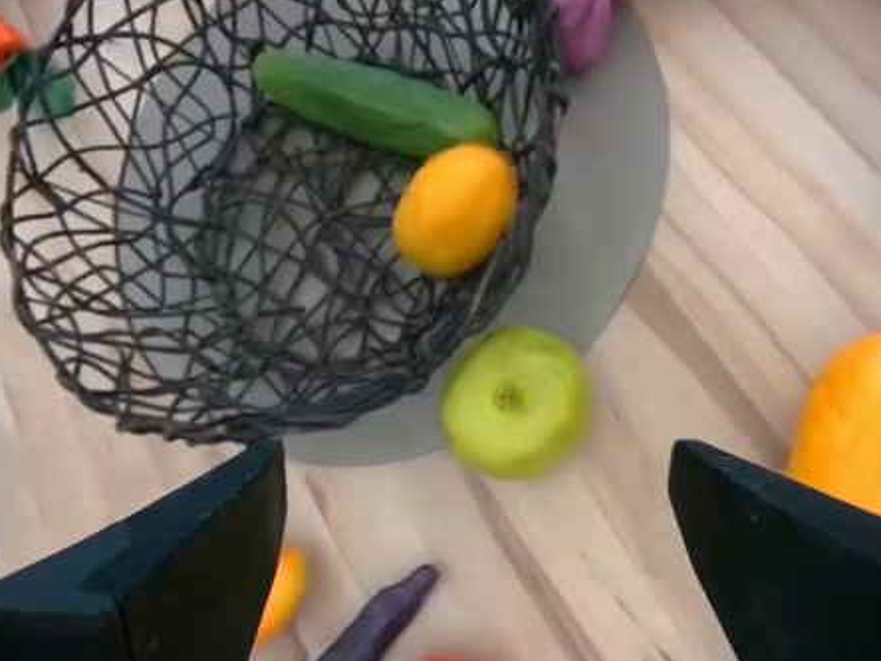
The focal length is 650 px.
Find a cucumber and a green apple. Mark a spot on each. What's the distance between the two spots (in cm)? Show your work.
Cucumber: pixel (399, 114), depth ≈ 36.6 cm
Green apple: pixel (518, 392), depth ≈ 29.3 cm
Offset across the image ≈ 16.4 cm
Depth offset = 36.6 - 29.3 = 7.3 cm
Straight-line distance = sqrt(offset across the image^2 + depth offset^2) = sqrt(16.4^2 + 7.3^2) = 18.0 cm
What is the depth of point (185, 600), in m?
0.069
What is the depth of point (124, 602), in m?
0.058
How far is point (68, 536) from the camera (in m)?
0.428
